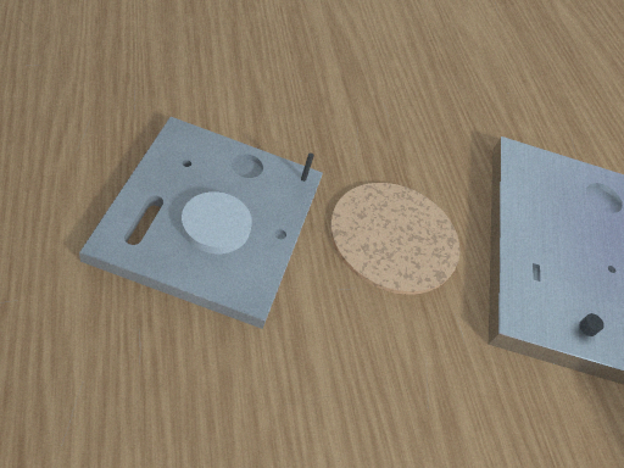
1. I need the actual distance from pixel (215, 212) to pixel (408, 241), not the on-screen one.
14.0cm.
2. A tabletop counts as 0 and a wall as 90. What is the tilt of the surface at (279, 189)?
0°.
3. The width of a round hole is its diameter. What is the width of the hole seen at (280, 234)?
0.8cm.
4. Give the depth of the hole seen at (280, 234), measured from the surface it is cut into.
0.3cm.
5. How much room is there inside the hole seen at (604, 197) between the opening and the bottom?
0.5cm.
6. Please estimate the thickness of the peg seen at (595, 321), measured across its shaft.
1.3cm.
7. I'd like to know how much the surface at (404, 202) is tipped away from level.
0°.
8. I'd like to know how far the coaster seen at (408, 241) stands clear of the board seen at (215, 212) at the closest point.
1.7cm.
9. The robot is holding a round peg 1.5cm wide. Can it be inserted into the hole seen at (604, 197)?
Yes.
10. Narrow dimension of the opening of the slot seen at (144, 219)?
1.1cm.
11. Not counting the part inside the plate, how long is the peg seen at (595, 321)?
0.8cm.
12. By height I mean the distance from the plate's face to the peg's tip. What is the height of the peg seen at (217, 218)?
0.7cm.
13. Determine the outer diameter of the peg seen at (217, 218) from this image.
4.5cm.
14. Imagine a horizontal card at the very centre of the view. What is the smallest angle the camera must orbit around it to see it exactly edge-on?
51°.
